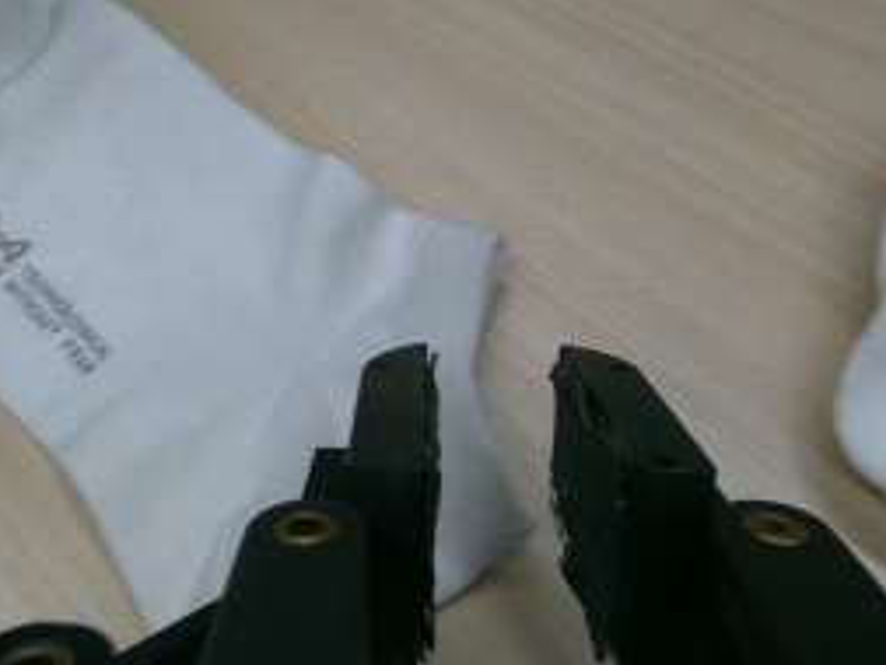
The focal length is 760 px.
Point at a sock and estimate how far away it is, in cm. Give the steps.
Position in the image: (162, 271)
Edge pixels: (28, 425), (352, 169)
Apparent span = √((352 − 28)² + (425 − 169)²) = 413 px
Real span ≈ 8.2 cm
Distance = focal length × real span ÷ apparent span = 760 × 8.2 ÷ 413 = 15.1 cm
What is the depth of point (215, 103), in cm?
17.4
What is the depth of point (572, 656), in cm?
12.1
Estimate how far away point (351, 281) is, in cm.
15.4
